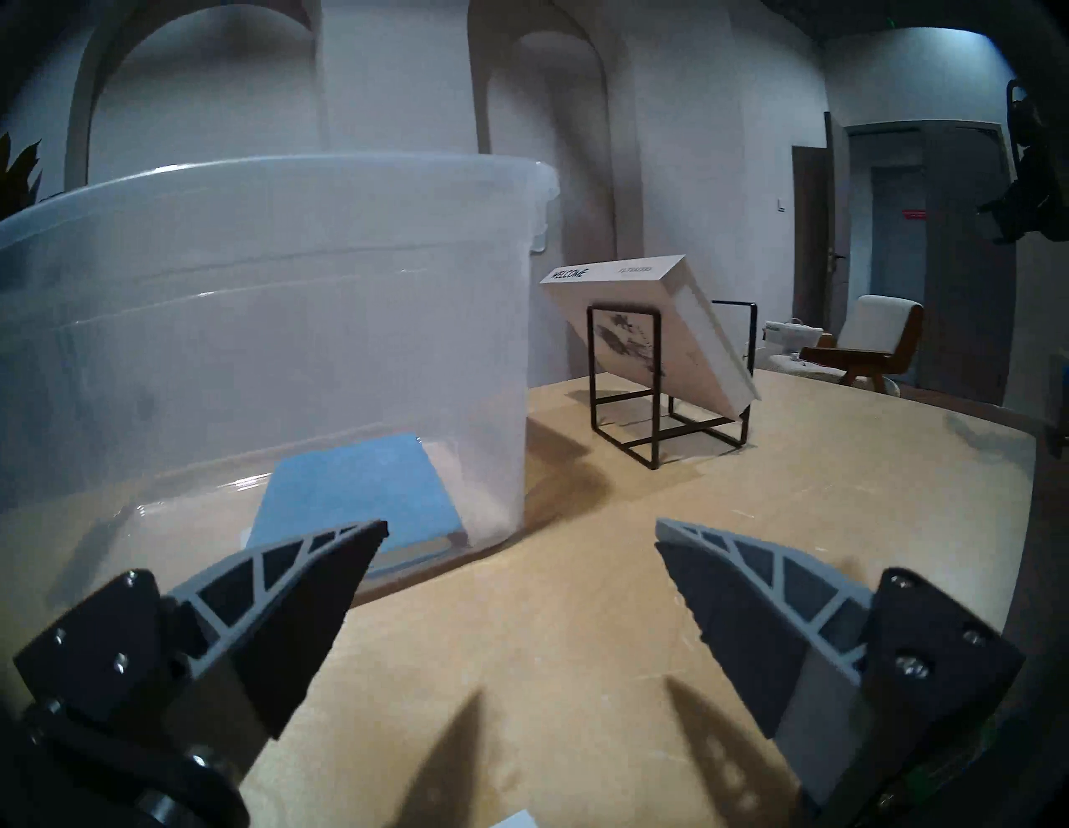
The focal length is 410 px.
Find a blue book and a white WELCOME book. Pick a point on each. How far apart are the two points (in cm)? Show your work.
Blue book: at (384, 478), depth ≈ 21.3 cm
White WELCOME book: at (703, 372), depth ≈ 34.3 cm
Gap in the image plane ≈ 23.9 cm
Depth gap = 34.3 - 21.3 = 13.0 cm
Straight-line distance = √(gap in the image plane² + depth gap²) = √(23.9² + 13.0²) = 27.2 cm
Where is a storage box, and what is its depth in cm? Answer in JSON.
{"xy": [206, 323], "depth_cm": 15.0}
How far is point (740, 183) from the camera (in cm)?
204.5
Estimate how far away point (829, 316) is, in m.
2.795
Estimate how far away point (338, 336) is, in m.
0.180
